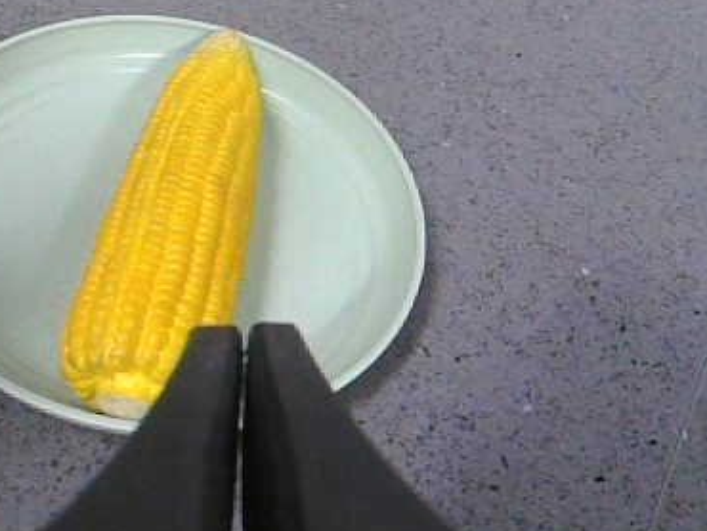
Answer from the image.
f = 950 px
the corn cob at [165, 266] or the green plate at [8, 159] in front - The corn cob
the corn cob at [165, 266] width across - 4.7 centimeters
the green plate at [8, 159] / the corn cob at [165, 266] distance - 10.4 centimeters
